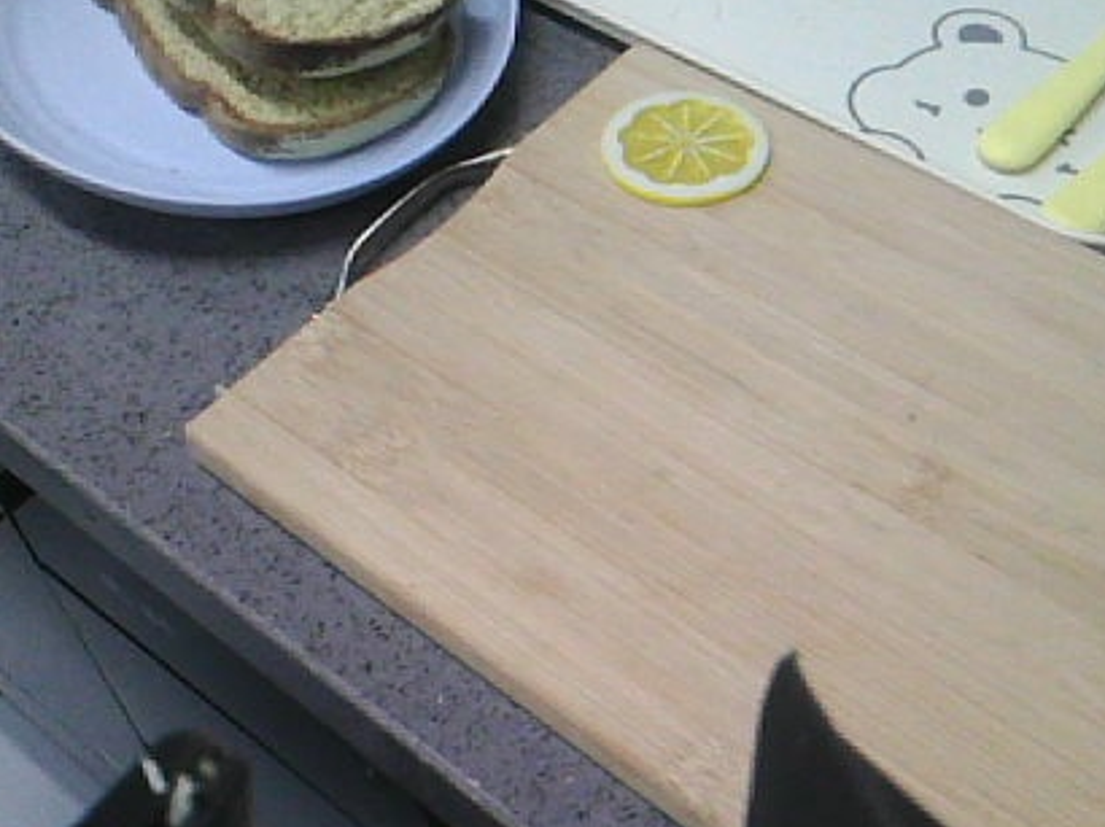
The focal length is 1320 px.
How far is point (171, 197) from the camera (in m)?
0.46
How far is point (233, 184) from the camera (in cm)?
48.7
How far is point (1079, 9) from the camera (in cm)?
52.8
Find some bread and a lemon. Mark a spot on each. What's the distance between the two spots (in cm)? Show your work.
Bread: pixel (265, 111), depth ~ 47.7 cm
Lemon: pixel (683, 149), depth ~ 46.7 cm
Difference in the image plane ~ 14.9 cm
Depth difference = 47.7 - 46.7 = 1.0 cm
Total distance = sqrt(difference in the image plane**2 + depth difference**2) = sqrt(14.9**2 + 1.0**2) = 14.9 cm
